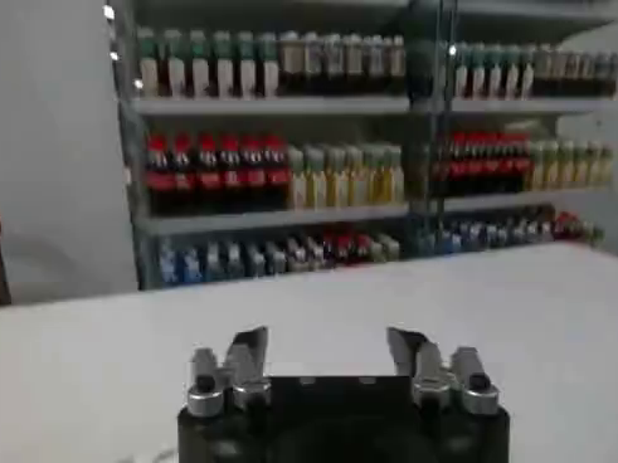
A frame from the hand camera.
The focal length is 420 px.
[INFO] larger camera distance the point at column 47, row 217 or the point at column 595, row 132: The point at column 595, row 132.
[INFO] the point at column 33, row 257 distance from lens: 1.7 m.
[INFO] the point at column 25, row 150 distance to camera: 1.6 m.
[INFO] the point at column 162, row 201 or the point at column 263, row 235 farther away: The point at column 263, row 235.
